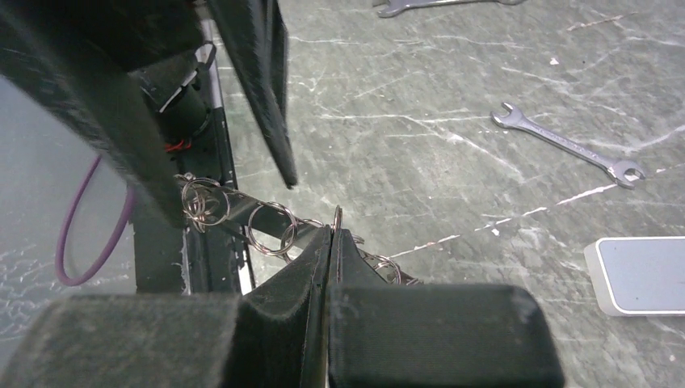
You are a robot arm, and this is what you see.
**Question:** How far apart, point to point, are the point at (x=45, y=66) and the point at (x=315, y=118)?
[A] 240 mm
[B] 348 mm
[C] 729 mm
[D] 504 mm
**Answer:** B

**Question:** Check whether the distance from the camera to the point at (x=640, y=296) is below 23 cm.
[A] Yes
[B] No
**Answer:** B

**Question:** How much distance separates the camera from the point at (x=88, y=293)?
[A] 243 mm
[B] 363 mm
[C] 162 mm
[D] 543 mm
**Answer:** B

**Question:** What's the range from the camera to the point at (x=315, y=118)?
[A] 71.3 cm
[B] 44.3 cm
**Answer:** B

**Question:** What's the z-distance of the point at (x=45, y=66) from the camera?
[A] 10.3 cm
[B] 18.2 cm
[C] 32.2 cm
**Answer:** A

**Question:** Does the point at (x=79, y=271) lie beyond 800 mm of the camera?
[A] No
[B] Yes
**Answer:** A

